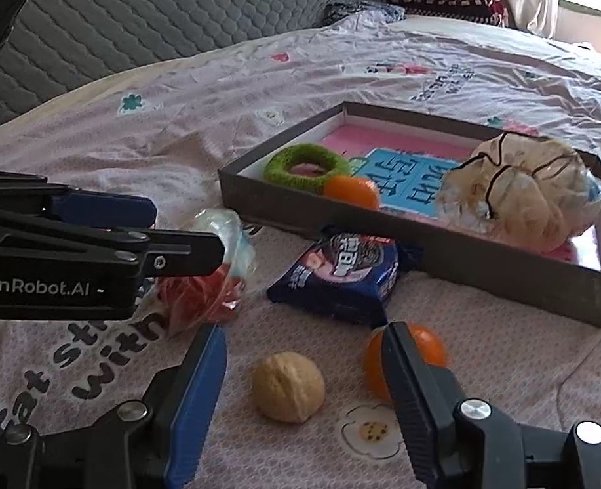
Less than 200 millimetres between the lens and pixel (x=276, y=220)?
No
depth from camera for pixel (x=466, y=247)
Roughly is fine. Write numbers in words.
Two hundred twenty-four millimetres
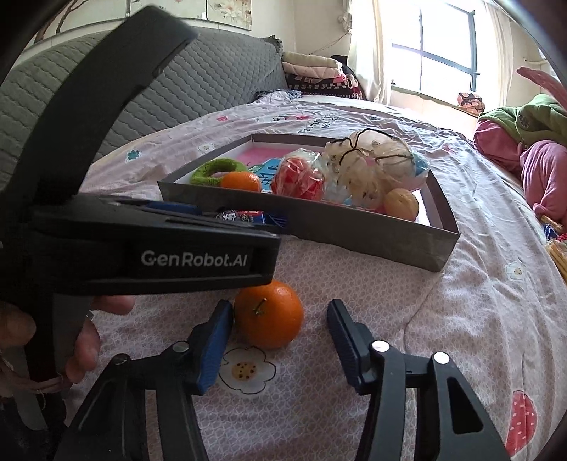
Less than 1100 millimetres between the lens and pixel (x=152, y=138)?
Yes
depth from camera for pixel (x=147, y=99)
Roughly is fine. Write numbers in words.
Five hundred seventy-two millimetres
